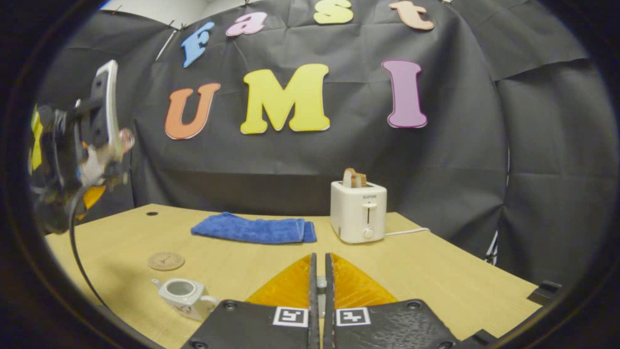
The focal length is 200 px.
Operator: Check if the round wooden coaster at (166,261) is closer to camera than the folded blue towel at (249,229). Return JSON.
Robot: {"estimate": true}
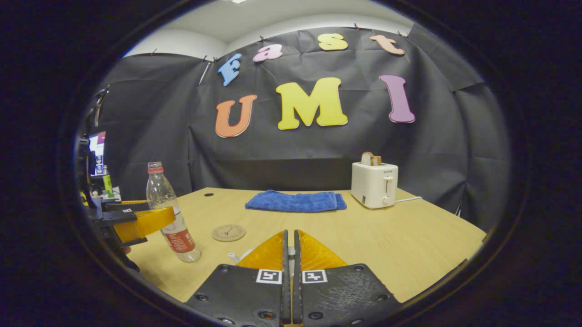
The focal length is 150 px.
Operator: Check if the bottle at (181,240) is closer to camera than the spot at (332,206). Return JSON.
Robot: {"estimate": true}
